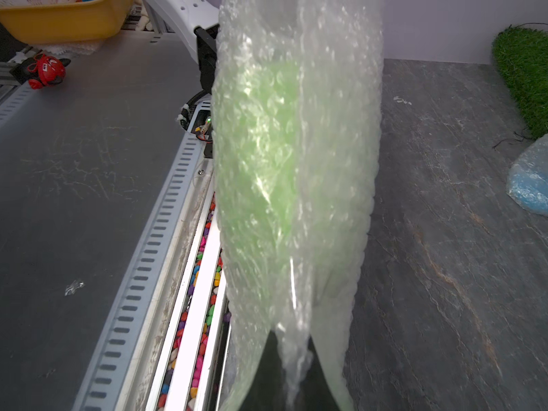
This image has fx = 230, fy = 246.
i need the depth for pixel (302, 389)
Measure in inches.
2.4
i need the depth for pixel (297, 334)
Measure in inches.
2.9
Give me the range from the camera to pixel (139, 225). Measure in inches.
13.3
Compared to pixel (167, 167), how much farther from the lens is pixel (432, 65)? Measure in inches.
5.5
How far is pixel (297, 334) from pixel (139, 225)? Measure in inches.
13.0
